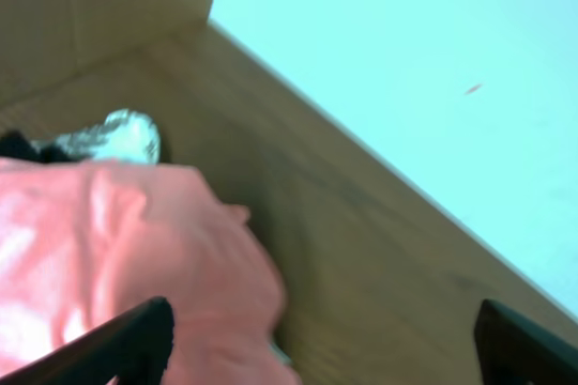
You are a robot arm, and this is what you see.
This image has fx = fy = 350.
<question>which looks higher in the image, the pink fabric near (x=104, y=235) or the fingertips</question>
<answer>the pink fabric near (x=104, y=235)</answer>
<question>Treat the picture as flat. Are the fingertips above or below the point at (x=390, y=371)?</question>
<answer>above</answer>
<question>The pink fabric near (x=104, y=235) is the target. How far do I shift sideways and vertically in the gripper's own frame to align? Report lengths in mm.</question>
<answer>left 120 mm and down 34 mm</answer>
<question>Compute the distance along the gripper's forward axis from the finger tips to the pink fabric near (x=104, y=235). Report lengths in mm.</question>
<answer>92 mm</answer>
